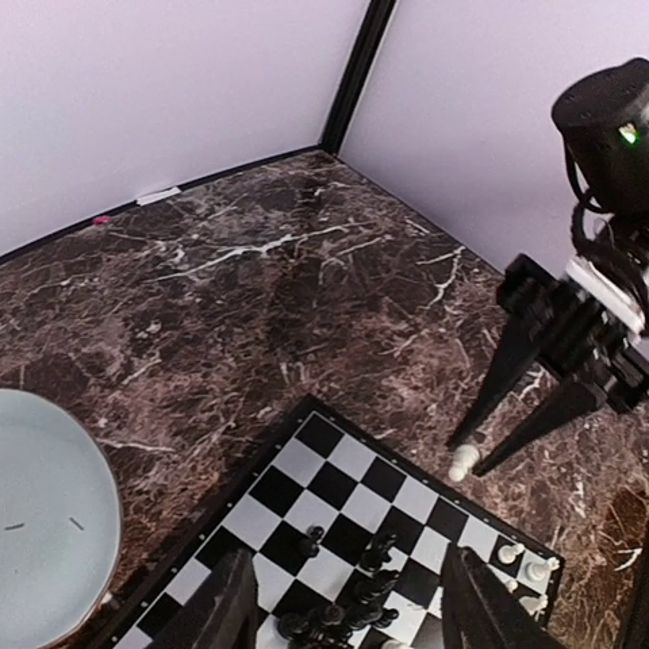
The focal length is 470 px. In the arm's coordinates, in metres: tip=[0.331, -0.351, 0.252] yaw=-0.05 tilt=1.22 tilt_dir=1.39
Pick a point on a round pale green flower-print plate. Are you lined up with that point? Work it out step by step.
Round pale green flower-print plate: at (18, 494)
Spot straight below the gripper: below the picture
Offset right in the picture ≈ -0.170 m
Offset up in the picture ≈ 0.076 m
Picture right, in the arm's axes = (cos(yaw), sin(yaw)) = (cos(-0.05), sin(-0.05)) = (0.999, -0.050)
Picture up, in the arm's axes = (-sin(yaw), cos(yaw)) = (0.050, 0.999)
Move = offset right × picture right + offset up × picture up = -0.170 × (0.999, -0.050) + 0.076 × (0.050, 0.999) = (-0.166, 0.084) m
Target = tip + move = (0.331, -0.351) + (-0.166, 0.084) = (0.165, -0.267) m
Length of the move = √((-0.166)² + 0.084²) = 0.186 m
Lined up (within 0.02 m)? 0.186 ≥ 0.02, so no
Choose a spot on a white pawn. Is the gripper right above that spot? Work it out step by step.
White pawn: at (465, 456)
Spot straight below the gripper: below the picture
Offset right in the picture ≈ 0.097 m
Offset up in the picture ≈ 0.091 m
Picture right, in the arm's axes = (cos(yaw), sin(yaw)) = (cos(-0.05), sin(-0.05)) = (0.999, -0.050)
Picture up, in the arm's axes = (-sin(yaw), cos(yaw)) = (0.050, 0.999)
Move = offset right × picture right + offset up × picture up = 0.097 × (0.999, -0.050) + 0.091 × (0.050, 0.999) = (0.101, 0.086) m
Target = tip + move = (0.331, -0.351) + (0.101, 0.086) = (0.432, -0.265) m
Length of the move = √(0.101² + 0.086²) = 0.133 m
Lined up (within 0.02 m)? 0.133 ≥ 0.02, so no
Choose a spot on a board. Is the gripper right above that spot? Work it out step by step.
Board: at (325, 473)
Spot straight below the gripper: below the picture
Offset right in the picture ≈ 0.055 m
Offset up in the picture ≈ 0.139 m
Picture right, in the arm's axes = (cos(yaw), sin(yaw)) = (cos(-0.05), sin(-0.05)) = (0.999, -0.050)
Picture up, in the arm's axes = (-sin(yaw), cos(yaw)) = (0.050, 0.999)
Move = offset right × picture right + offset up × picture up = 0.055 × (0.999, -0.050) + 0.139 × (0.050, 0.999) = (0.062, 0.136) m
Target = tip + move = (0.331, -0.351) + (0.062, 0.136) = (0.393, -0.215) m
Length of the move = √(0.062² + 0.136²) = 0.149 m
Lined up (within 0.02 m)? 0.149 ≥ 0.02, so no
